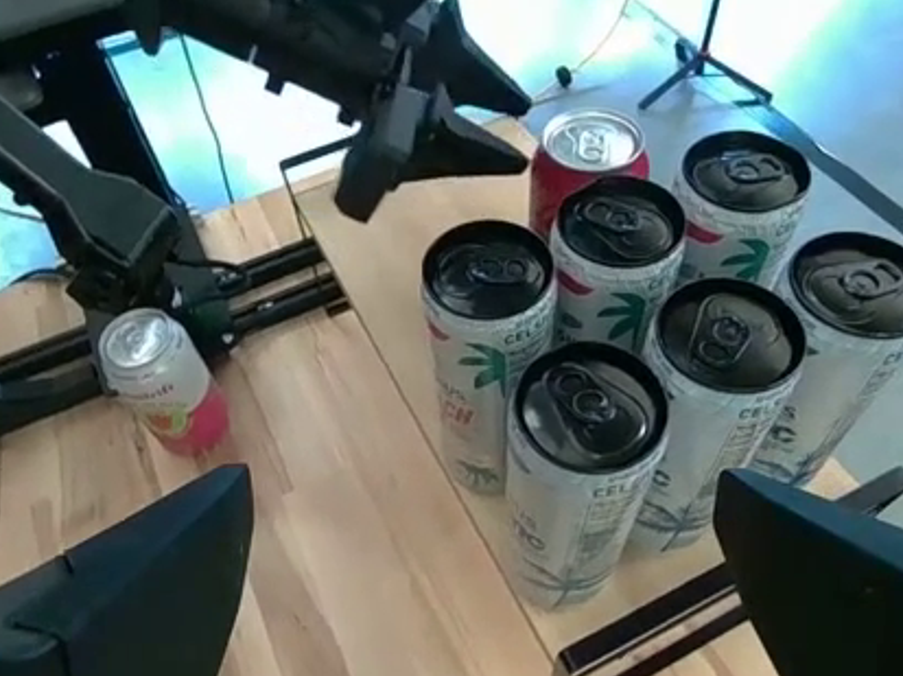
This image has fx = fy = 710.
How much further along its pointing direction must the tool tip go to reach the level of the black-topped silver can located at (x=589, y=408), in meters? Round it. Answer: 0.13 m
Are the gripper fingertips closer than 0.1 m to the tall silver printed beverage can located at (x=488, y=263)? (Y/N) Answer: N
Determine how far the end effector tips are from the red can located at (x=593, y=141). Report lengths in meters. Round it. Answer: 0.32 m
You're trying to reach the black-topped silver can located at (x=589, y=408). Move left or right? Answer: right
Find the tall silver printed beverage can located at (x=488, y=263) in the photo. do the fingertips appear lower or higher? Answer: lower
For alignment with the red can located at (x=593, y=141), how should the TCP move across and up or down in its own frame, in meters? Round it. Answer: right 0.07 m, up 0.04 m
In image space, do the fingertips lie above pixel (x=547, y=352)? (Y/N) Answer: N
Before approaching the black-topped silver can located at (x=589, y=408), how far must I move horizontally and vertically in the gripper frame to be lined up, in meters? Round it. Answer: right 0.04 m, down 0.04 m
